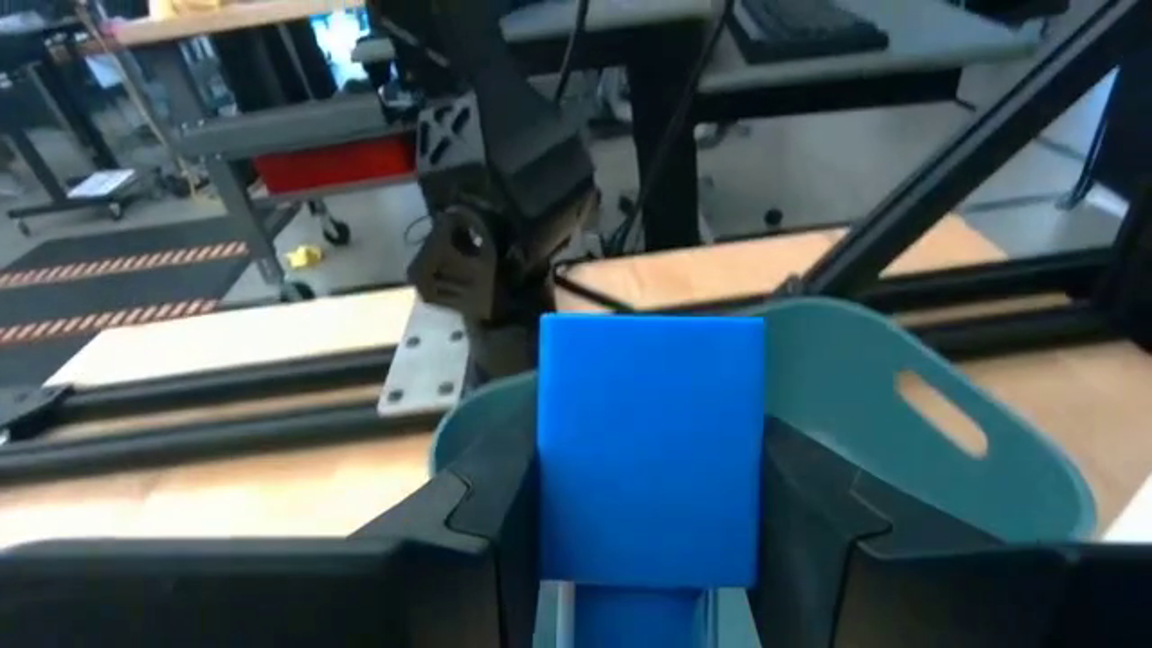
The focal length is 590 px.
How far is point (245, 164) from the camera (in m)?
2.07
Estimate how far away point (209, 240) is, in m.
2.67
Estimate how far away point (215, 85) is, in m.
2.06
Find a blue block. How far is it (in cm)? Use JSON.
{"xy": [650, 423], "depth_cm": 7.9}
